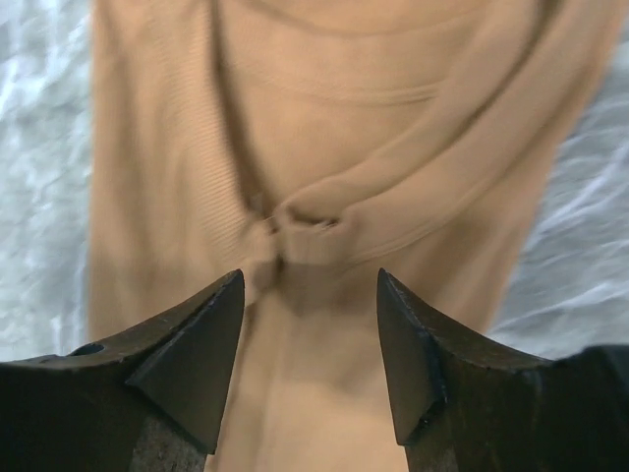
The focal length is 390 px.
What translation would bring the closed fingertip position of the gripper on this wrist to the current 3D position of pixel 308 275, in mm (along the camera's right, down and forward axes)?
(-1, -1, 17)

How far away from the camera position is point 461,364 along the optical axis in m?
0.064

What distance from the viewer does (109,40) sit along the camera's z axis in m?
0.164

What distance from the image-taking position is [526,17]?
127 millimetres

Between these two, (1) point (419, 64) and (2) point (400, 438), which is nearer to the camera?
(2) point (400, 438)

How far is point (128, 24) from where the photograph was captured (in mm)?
160

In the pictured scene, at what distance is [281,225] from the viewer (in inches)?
6.34

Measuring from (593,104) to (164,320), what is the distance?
0.151 m

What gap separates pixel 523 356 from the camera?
71 mm

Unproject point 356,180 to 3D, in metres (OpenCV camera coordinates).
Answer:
(0.013, -0.022, 0.156)

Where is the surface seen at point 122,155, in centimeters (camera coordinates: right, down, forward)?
(-9.3, -3.6, 17.8)

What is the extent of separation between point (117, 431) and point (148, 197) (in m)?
0.138

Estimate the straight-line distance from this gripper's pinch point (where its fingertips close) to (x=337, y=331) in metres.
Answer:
0.040

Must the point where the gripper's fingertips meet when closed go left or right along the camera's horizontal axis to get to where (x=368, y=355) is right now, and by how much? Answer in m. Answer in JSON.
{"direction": "right", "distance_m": 0.026}

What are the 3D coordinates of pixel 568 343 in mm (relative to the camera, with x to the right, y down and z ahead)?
(99, 44, 154)

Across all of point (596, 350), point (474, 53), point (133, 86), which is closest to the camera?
point (596, 350)

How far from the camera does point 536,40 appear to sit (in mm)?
128

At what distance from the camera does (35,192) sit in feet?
0.645

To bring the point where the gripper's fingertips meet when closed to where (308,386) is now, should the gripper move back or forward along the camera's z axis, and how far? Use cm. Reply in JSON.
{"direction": "forward", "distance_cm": 4.0}

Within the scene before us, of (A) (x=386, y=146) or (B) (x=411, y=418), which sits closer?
(B) (x=411, y=418)

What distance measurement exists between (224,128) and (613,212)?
0.150 m

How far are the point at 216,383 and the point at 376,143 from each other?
102mm

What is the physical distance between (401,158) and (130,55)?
12.3 centimetres

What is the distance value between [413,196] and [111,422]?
123 millimetres

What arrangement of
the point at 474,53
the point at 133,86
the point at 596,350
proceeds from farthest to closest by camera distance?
the point at 133,86 > the point at 474,53 > the point at 596,350

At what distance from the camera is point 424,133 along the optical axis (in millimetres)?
145

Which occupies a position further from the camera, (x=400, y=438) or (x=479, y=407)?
(x=400, y=438)
